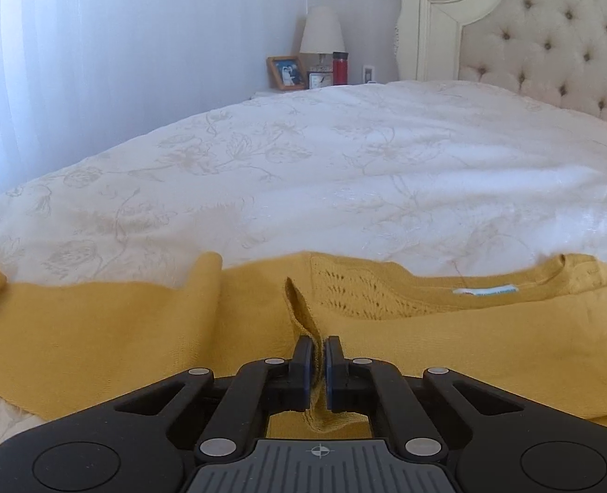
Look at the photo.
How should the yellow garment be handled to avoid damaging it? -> Grip it gently without stretching the fabric.
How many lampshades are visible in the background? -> One lampshade.
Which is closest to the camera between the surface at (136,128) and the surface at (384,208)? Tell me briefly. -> Should be the surface at (384,208).
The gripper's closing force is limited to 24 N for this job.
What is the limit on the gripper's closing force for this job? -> 24 N.
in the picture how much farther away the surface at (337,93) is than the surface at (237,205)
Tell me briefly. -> 38.1 centimeters.
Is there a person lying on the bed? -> No, there is no person on the bed.
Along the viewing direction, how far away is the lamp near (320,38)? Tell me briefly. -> 134.0 centimeters.
